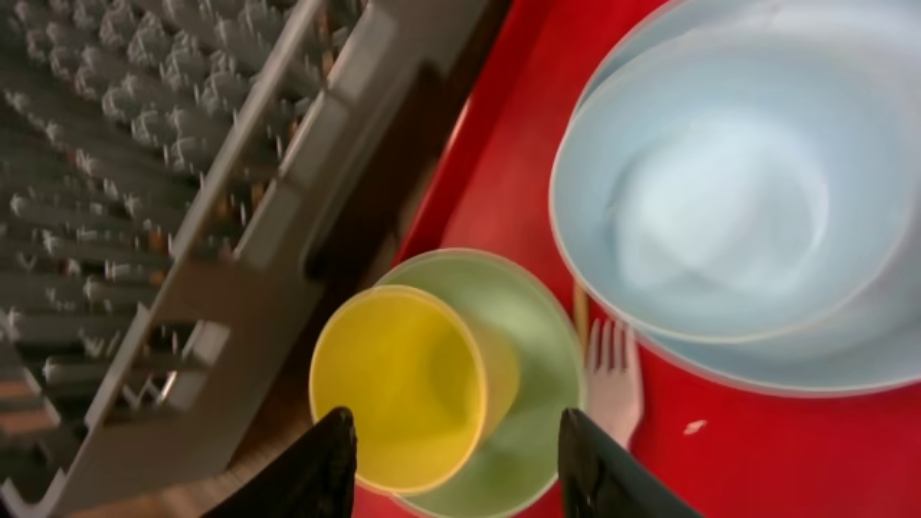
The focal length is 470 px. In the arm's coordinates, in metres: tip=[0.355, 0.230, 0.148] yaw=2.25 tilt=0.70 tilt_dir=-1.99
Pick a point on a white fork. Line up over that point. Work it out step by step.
White fork: pixel (612, 361)
Going straight down, the gripper lands at: (557, 381)
Error right in the image ≈ 0.024 m
Error up in the image ≈ 0.009 m
Image right, in the arm's axes = (cos(yaw), sin(yaw)) = (cos(2.25), sin(2.25)) = (-0.628, 0.778)
Image up, in the arm's axes = (-sin(yaw), cos(yaw)) = (-0.778, -0.628)
Move = error right · image right + error up · image up = 0.024 · (-0.628, 0.778) + 0.009 · (-0.778, -0.628) = (-0.022, 0.013) m
Goal = tip + move = (0.355, 0.230) + (-0.022, 0.013) = (0.333, 0.243) m
Length of the move = √((-0.022)² + 0.013²) = 0.026 m
Lined up already (within 0.02 m)? 0.026 ≥ 0.02, so no
